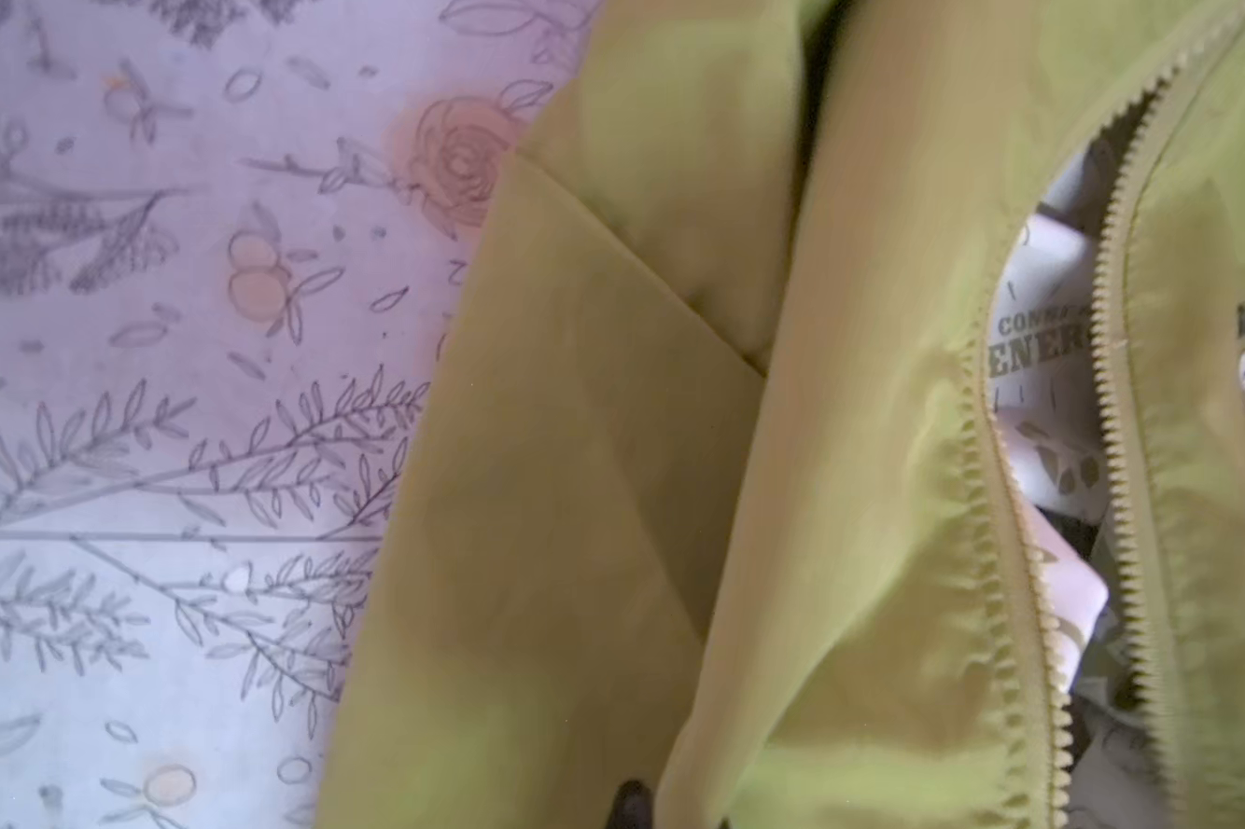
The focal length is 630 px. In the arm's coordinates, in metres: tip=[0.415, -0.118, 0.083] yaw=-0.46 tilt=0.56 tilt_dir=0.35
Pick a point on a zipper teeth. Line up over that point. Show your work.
Zipper teeth: pixel (1110, 325)
Going straight down, the gripper lands at: (665, 818)
Gap right in the picture ~ 0.130 m
Gap up in the picture ~ 0.076 m
Picture right, in the arm's axes = (cos(yaw), sin(yaw)) = (cos(-0.46), sin(-0.46)) = (0.896, -0.444)
Picture up, in the arm's axes = (-sin(yaw), cos(yaw)) = (0.444, 0.896)
Move = gap right * picture right + gap up * picture up = 0.130 * (0.896, -0.444) + 0.076 * (0.444, 0.896) = (0.150, 0.010) m
Goal = tip + move = (0.415, -0.118) + (0.150, 0.010) = (0.565, -0.108) m
Length of the move = sqrt(0.150**2 + 0.010**2) = 0.150 m
Already lined up (within 0.02 m)? 0.150 >= 0.02, so no
